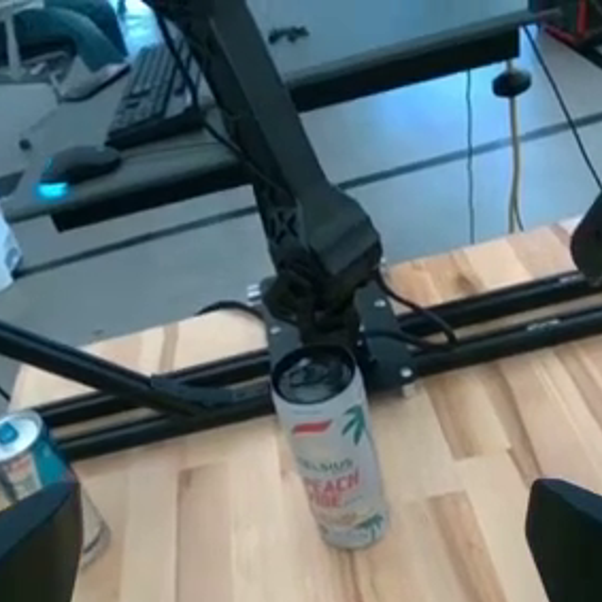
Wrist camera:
The true width of the canned beverage at [318, 379] is 2.0 in.
The distance from the camera to the canned beverage at [318, 379] comes out to 16.7 in.
